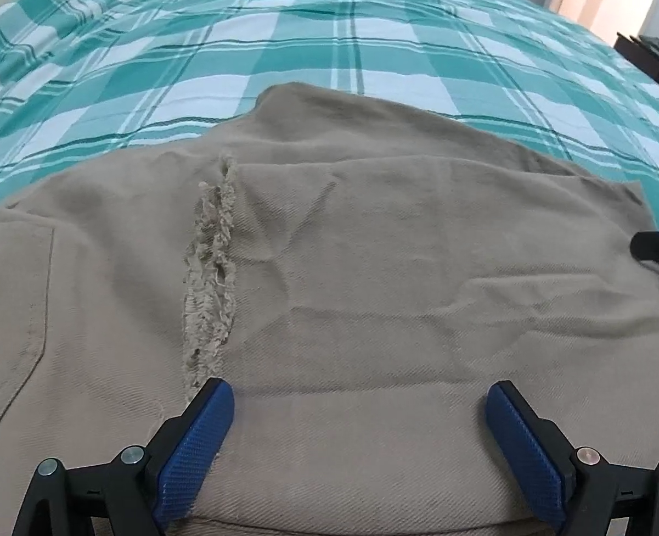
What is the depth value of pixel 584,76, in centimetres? It's about 37 cm away.
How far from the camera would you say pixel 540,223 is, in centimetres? Around 14 cm.
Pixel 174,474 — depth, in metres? 0.07 m, roughly.
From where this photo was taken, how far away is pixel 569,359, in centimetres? Looks like 11 cm.
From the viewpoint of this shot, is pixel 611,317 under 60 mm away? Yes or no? no
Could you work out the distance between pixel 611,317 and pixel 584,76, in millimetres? About 511 mm, straight-line.
